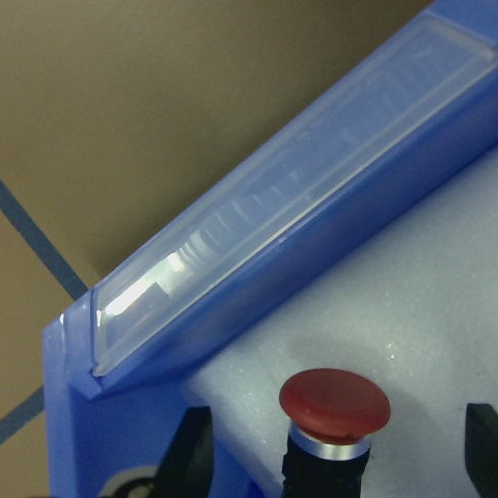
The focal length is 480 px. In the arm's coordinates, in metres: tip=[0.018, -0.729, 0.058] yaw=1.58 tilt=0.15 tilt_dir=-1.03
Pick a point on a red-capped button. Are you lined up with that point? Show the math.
Red-capped button: at (333, 405)
Going straight down, the gripper lands at: (335, 422)
Offset right in the picture ~ -0.001 m
Offset up in the picture ~ 0.005 m
Picture right, in the arm's axes = (cos(yaw), sin(yaw)) = (cos(1.58), sin(1.58)) = (-0.009, 1.000)
Picture up, in the arm's axes = (-sin(yaw), cos(yaw)) = (-1.000, -0.009)
Move = offset right * picture right + offset up * picture up = -0.001 * (-0.009, 1.000) + 0.005 * (-1.000, -0.009) = (-0.005, -0.001) m
Goal = tip + move = (0.018, -0.729) + (-0.005, -0.001) = (0.013, -0.730) m
Distance to move = sqrt((-0.005)**2 + (-0.001)**2) = 0.005 m
Lined up (within 0.02 m)? 0.005 < 0.02, so yes
